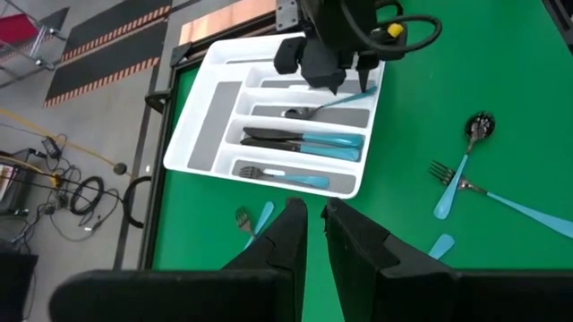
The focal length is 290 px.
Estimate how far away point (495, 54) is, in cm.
43.7
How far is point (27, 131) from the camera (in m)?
2.671
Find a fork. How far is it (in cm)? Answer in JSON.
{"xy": [440, 171], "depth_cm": 40.5}
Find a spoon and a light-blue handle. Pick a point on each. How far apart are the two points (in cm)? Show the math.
Spoon: pixel (480, 124), depth ≈ 40.0 cm
Light-blue handle: pixel (444, 204), depth ≈ 38.6 cm
Difference in the image plane ≈ 12.3 cm
Depth difference = 40.0 − 38.6 = 1.4 cm
Distance = √(difference in the image plane² + depth difference²) = √(12.3² + 1.4²) = 12.4 cm
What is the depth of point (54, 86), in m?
2.898
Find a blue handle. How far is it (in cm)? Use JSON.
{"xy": [345, 153], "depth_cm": 46.1}
